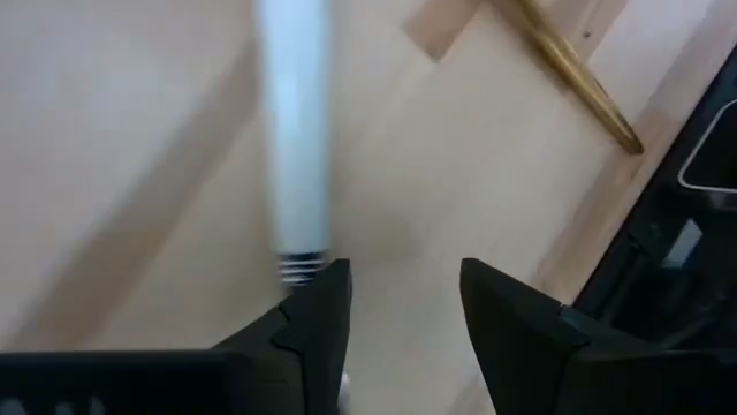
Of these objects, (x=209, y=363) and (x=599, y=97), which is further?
(x=599, y=97)

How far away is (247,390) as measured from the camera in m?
0.039

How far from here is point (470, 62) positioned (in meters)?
0.117

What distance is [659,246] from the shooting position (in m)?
0.133

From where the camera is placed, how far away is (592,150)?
0.136m

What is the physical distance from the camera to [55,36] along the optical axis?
0.276ft

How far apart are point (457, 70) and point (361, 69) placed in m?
0.032

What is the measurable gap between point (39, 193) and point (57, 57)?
0.103 feet

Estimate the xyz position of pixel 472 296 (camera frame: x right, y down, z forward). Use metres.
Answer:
(0.026, 0.022, 0.095)

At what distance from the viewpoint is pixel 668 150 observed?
0.144 metres

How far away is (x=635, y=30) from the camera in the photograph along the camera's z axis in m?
0.138

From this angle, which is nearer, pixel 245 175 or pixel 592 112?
pixel 245 175

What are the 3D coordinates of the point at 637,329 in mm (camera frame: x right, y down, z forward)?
(94, 42, 131)

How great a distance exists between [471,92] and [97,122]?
0.103 m

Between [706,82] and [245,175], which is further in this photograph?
[706,82]

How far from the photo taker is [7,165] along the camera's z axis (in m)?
0.084

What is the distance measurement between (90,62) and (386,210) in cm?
8.3

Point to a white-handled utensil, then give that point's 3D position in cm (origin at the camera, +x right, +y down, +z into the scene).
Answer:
(294,140), at (-2.1, -1.9, 9.9)
